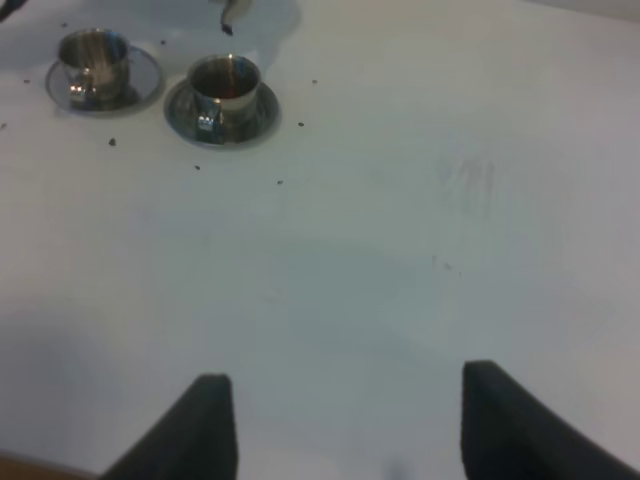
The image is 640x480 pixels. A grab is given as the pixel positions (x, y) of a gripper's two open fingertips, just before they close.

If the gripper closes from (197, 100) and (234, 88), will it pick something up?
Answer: No

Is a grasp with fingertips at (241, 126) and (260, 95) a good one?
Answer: No

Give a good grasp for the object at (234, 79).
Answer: [[173, 115], [278, 114]]

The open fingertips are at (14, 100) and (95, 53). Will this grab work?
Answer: No

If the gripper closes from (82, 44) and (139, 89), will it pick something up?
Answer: Yes

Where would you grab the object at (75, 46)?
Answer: [[45, 81], [150, 76]]

